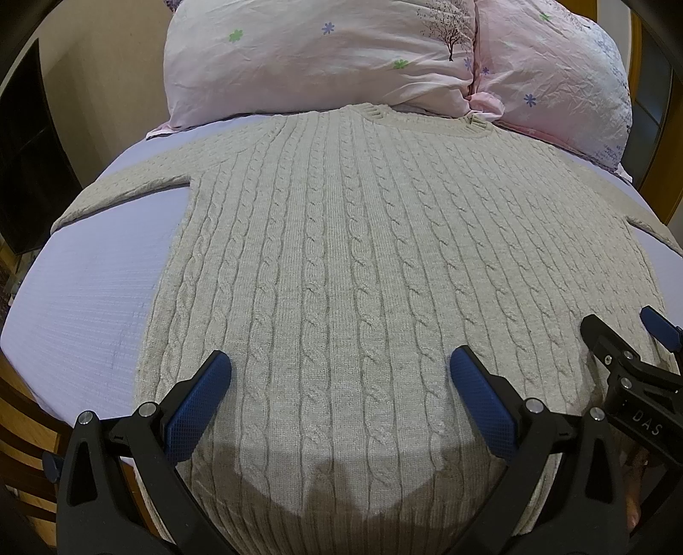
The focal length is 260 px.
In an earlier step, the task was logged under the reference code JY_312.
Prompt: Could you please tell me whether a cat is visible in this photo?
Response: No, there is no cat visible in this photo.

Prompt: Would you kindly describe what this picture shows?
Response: A beige cable-knit sweater is spread out on a pale lavender surface in front of floral-patterned pillows, with black gripper jaws with blue pads in the foreground.

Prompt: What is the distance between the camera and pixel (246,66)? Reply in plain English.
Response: Approximately 24 cm.

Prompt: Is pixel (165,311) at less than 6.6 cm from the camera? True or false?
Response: False.

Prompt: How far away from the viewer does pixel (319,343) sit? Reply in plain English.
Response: Depth: 11 cm.

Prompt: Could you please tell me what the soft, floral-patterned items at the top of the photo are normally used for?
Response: Resting the head on

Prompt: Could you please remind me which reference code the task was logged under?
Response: JY_312

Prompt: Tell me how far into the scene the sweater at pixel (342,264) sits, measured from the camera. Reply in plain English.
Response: The sweater at pixel (342,264) sits about 14 cm away.

